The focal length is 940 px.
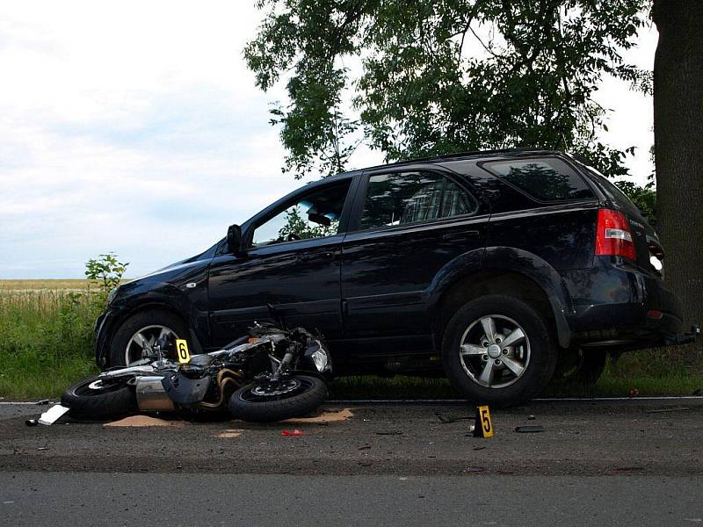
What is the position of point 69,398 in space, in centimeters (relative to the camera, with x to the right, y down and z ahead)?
(-239, 115, 798)

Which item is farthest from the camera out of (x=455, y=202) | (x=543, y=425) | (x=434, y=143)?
(x=434, y=143)

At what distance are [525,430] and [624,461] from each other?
1.17m

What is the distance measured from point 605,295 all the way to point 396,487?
2.98 m

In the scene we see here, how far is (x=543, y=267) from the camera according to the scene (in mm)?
7504

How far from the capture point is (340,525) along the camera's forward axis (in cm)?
439

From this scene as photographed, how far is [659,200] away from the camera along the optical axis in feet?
37.7

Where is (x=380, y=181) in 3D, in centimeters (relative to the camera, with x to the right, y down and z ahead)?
(26, -75, 858)

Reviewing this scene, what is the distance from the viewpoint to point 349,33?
17516 mm

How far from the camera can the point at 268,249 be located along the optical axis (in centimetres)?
878

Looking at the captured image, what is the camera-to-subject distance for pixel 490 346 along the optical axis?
7.60m

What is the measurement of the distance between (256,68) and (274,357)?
11.4 meters

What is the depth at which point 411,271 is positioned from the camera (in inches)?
316

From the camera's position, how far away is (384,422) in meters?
7.36

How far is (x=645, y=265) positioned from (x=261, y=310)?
338 centimetres

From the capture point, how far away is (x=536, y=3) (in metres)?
13.9

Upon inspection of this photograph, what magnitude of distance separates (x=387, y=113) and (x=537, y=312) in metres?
6.94

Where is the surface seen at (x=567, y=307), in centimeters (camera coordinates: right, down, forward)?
(170, 35, 742)

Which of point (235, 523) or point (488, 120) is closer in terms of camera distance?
point (235, 523)

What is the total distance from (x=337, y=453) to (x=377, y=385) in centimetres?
399

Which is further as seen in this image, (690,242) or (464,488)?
(690,242)

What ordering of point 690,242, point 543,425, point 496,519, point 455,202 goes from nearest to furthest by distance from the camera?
point 496,519 → point 543,425 → point 455,202 → point 690,242

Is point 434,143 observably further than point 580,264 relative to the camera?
Yes
